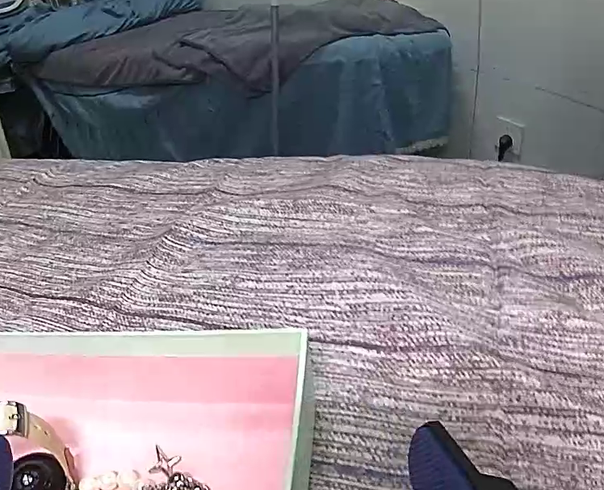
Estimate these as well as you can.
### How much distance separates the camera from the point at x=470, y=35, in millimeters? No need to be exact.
1222

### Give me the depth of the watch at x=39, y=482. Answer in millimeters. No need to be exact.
186

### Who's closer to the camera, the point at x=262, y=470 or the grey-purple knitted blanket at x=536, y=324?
point at x=262, y=470

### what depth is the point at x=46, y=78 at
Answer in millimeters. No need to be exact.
1469

